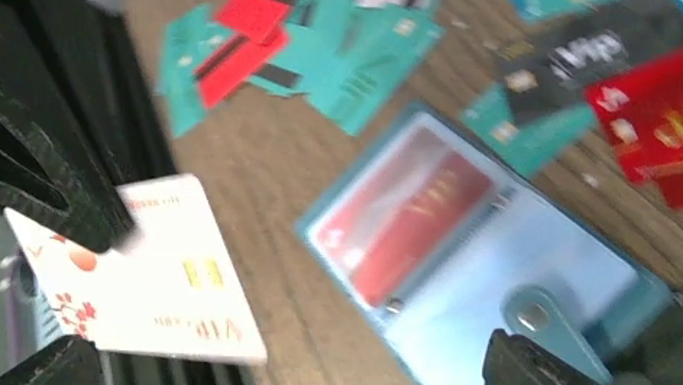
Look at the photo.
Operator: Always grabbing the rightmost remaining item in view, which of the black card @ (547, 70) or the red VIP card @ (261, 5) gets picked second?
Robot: the red VIP card
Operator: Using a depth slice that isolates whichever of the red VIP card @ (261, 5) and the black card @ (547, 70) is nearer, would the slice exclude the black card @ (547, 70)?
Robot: no
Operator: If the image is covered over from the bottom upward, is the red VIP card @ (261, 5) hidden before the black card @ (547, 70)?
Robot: no
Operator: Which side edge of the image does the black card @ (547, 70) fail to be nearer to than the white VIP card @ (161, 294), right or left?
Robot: left
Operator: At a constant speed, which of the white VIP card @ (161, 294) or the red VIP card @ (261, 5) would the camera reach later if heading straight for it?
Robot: the red VIP card
